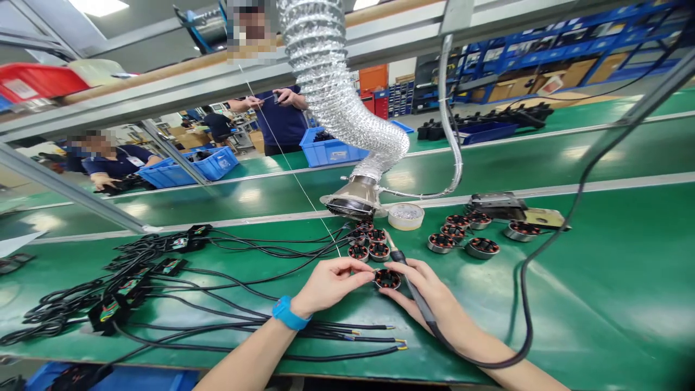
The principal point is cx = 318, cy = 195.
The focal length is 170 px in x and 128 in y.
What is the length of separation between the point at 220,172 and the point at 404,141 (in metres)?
1.089

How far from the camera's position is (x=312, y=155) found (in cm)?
87.0

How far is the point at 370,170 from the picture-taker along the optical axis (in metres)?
0.457

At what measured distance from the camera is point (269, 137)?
1271 millimetres

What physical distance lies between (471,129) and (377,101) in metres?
3.422

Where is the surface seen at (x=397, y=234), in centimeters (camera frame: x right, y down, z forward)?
(20.1, 13.2, 43.5)

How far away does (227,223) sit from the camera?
643 mm

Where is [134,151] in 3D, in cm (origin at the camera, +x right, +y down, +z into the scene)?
(-155.3, -49.0, 142.6)

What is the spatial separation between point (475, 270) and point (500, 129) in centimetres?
89.1

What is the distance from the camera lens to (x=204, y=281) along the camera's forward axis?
16.85 inches

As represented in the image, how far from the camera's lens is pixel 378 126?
1.069 ft

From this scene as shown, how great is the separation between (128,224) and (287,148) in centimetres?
93.6

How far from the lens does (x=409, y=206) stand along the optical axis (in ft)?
1.519

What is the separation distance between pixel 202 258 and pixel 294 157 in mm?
950

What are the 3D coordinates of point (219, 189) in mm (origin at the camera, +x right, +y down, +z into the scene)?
(-625, -47, 1069)

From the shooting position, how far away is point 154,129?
757 millimetres

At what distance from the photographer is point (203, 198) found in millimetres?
1146
